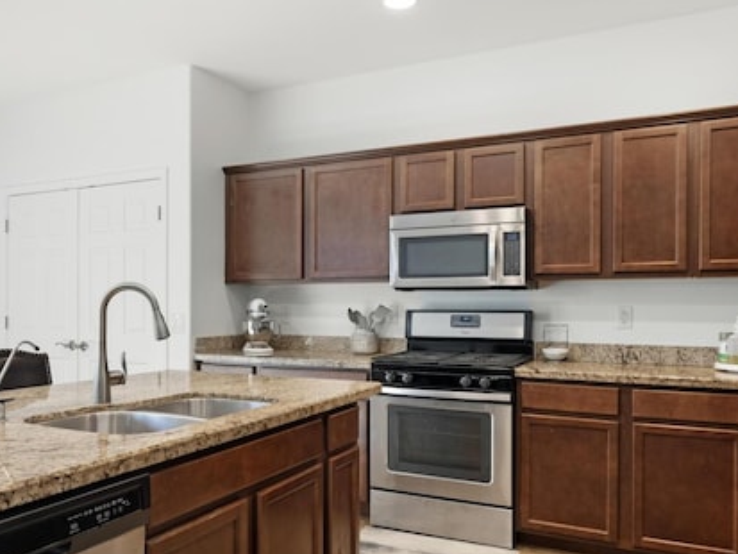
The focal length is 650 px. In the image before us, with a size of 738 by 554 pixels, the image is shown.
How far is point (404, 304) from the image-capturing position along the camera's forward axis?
4.23 metres

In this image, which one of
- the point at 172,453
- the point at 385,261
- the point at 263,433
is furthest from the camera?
the point at 385,261

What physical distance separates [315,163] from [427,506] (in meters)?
2.16

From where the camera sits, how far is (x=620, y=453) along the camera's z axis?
3.14 m

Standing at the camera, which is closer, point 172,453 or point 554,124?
point 172,453

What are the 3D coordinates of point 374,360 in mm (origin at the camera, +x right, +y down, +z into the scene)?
(25, 464, 3625)

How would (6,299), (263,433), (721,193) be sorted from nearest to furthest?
(263,433) → (721,193) → (6,299)

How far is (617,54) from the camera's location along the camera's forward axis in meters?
3.84

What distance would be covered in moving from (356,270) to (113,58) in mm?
2007

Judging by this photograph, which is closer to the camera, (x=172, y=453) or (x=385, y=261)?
(x=172, y=453)

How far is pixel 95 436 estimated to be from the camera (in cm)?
149

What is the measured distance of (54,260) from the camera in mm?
4576

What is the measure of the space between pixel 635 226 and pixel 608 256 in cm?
19

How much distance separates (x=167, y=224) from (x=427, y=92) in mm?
1867

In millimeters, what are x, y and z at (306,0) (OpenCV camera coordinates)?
(-319, -1369, 3322)

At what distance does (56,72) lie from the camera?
166 inches

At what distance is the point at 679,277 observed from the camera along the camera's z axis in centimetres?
338

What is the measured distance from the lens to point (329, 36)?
12.4 feet

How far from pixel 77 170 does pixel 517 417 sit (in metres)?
3.38

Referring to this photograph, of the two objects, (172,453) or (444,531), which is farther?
(444,531)

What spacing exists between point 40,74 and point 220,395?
3143 millimetres

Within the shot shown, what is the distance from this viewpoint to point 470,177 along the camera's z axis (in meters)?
3.75

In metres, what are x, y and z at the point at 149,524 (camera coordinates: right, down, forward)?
(-0.50, 0.56, 1.41)
